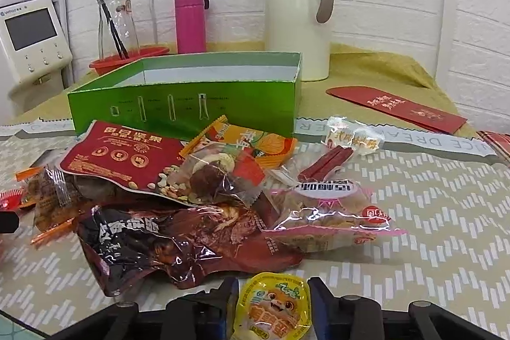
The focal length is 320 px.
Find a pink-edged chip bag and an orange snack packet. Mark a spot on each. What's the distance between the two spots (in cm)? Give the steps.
Pink-edged chip bag: at (328, 214), depth ≈ 19.0 cm
Orange snack packet: at (273, 148), depth ≈ 29.4 cm
Difference across the image ≈ 6.6 cm
Depth difference = 29.4 - 19.0 = 10.4 cm
Total distance = √(difference across the image² + depth difference²) = √(6.6² + 10.4²) = 12.3 cm
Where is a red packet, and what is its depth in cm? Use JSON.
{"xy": [439, 121], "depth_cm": 41.3}
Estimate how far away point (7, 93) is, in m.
0.553
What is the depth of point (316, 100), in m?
0.475
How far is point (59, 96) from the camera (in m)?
0.604
